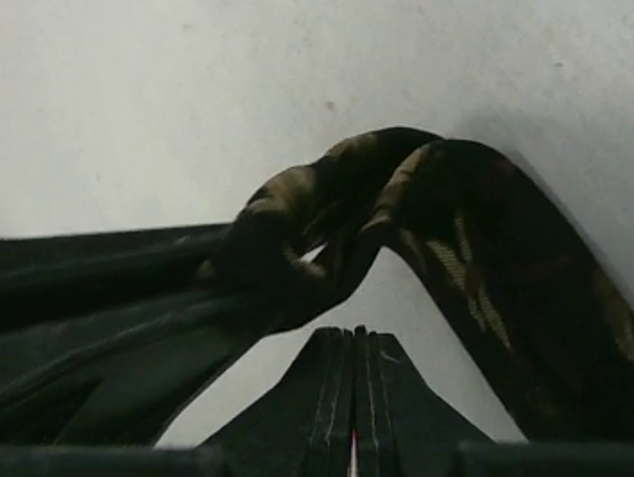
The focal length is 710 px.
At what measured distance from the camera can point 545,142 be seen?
0.153 metres

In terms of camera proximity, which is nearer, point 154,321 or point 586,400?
point 154,321

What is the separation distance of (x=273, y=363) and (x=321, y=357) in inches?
5.46

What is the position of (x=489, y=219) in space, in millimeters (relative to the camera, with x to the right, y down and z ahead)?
(40, -4, 160)

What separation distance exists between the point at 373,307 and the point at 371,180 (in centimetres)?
6.8

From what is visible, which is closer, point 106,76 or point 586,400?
point 586,400

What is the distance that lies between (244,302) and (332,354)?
1.7 cm

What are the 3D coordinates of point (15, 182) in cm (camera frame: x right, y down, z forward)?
(-16.7, -3.1, 39.8)

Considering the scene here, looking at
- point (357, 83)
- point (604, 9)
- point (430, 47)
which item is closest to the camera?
point (604, 9)

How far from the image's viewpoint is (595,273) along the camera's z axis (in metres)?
0.146

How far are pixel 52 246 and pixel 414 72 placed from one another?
0.101 m

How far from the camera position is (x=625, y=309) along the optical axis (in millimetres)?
143

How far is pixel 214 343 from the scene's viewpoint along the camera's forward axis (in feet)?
0.399

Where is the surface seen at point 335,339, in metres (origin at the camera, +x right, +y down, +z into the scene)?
(0.004, 0.018, 0.128)

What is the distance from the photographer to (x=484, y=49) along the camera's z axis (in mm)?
159

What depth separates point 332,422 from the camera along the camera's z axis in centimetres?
8.8

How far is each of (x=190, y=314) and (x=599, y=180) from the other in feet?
0.294

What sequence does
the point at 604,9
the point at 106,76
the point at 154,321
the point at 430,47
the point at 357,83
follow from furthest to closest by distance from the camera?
the point at 106,76
the point at 357,83
the point at 430,47
the point at 604,9
the point at 154,321

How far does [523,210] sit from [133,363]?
9.0cm

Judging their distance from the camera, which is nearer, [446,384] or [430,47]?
[430,47]

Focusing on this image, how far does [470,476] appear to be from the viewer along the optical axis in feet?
0.101

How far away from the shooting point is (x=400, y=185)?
14.4 centimetres

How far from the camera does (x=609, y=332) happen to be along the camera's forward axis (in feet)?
0.475
